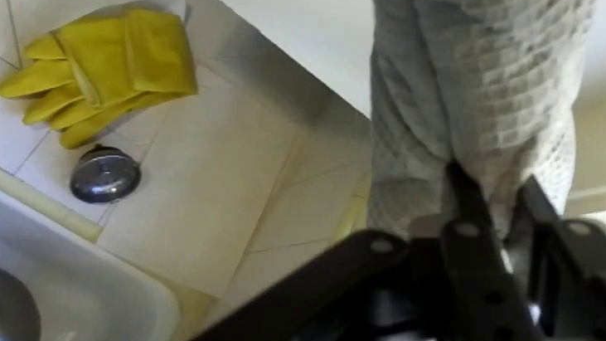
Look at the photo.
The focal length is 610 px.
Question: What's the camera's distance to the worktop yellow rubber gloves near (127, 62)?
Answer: 0.801 m.

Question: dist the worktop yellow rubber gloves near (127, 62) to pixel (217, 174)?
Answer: 0.189 m.

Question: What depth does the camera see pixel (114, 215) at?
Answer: 0.799 m.

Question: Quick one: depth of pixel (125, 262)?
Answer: 0.801 m.

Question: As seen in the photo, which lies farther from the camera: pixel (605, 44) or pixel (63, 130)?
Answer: Pixel (63, 130).

